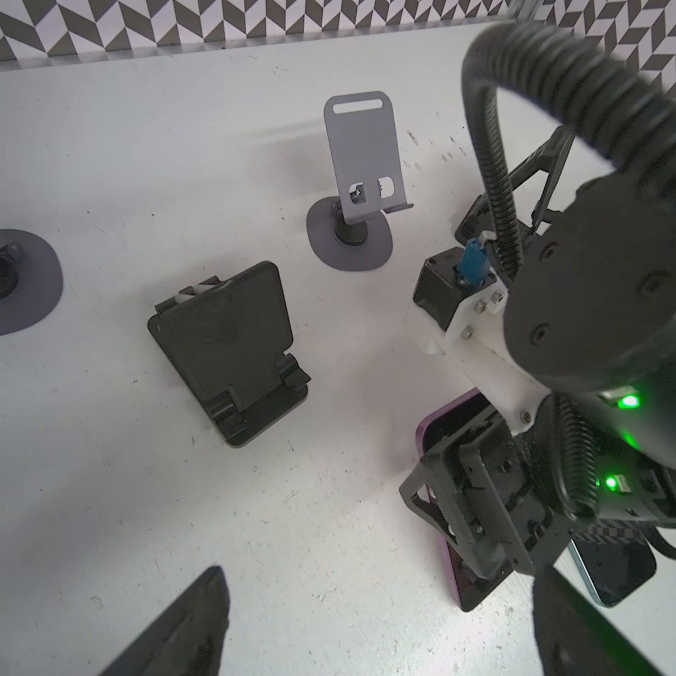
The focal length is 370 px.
Input: Would someone who claims the grey stand near (22,297) lies right of the image centre be mistaken?
Output: yes
Input: If the wrist turned the camera away from the black folding phone stand near (221,329), would it be turning left or right?
Output: right
